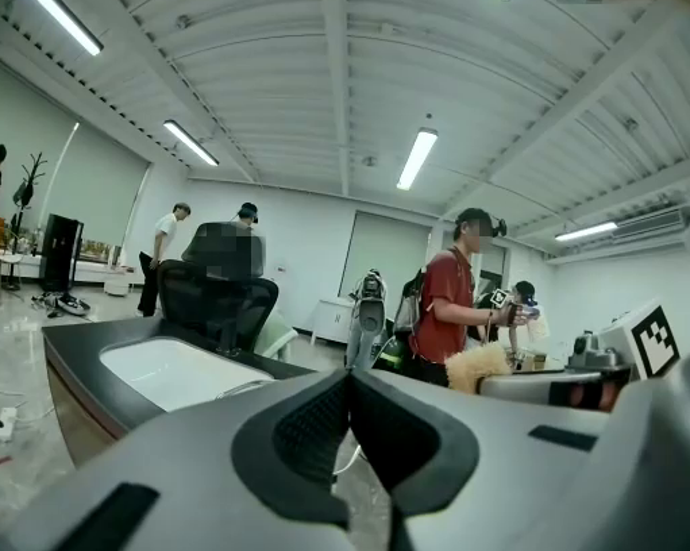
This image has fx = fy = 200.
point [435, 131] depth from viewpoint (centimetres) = 151.7
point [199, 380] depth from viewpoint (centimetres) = 40.9
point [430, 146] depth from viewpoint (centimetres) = 166.9
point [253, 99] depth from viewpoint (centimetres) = 178.5
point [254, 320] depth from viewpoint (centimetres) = 86.9
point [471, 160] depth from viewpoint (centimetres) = 205.8
